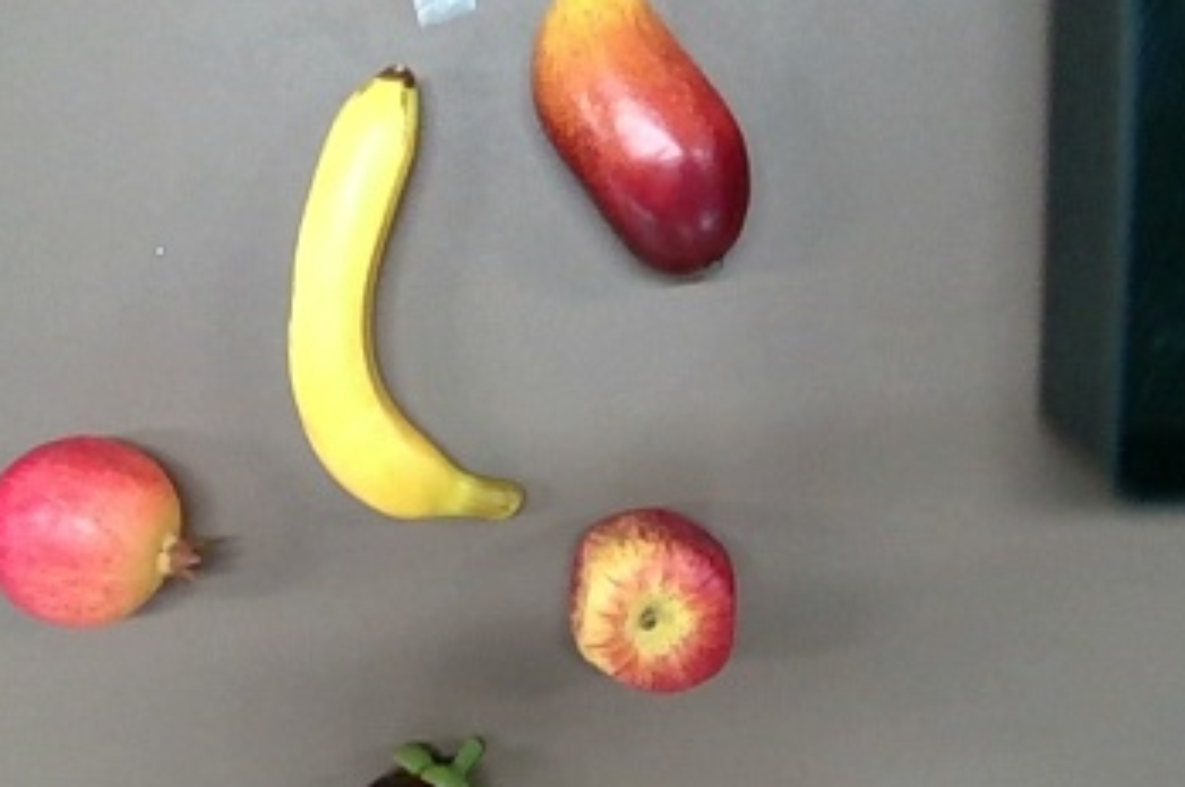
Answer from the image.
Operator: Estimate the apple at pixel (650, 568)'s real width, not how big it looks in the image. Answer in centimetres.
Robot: 6.4 centimetres
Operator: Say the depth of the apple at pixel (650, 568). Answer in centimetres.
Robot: 50.8 centimetres
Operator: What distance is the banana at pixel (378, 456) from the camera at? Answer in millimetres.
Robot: 535 millimetres
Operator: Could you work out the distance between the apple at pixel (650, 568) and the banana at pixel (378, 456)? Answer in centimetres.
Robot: 11.8 centimetres
